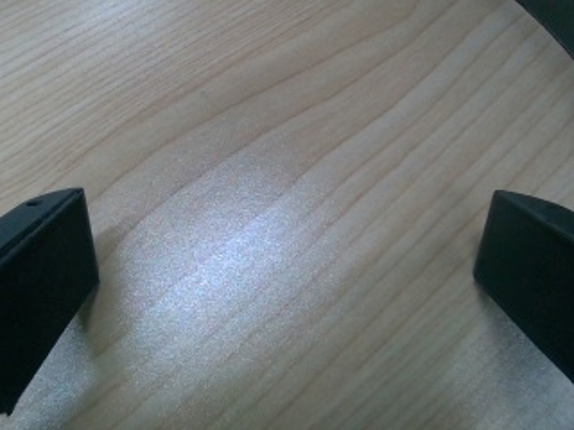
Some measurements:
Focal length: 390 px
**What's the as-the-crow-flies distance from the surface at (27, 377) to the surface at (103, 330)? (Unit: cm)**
2.8 centimetres.

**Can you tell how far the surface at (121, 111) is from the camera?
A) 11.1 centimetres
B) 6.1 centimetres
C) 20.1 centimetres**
A

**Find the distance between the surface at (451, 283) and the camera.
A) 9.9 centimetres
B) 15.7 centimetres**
A

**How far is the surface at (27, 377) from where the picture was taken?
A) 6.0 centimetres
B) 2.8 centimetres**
A

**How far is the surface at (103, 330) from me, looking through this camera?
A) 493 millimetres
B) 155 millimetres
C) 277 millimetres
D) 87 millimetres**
D

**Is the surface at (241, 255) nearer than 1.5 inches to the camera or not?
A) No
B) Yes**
A

